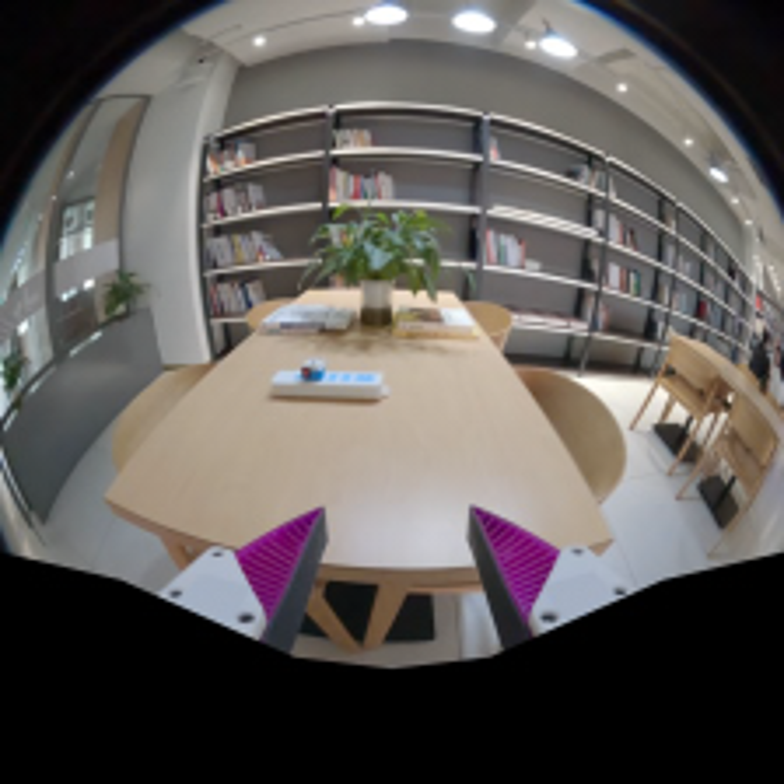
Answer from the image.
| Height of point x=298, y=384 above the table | 0.026 meters. |
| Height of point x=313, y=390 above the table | 0.016 meters. |
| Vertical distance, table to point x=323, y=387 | 0.022 meters. |
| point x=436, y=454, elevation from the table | 0.000 meters. |
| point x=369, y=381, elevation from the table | 0.030 meters. |
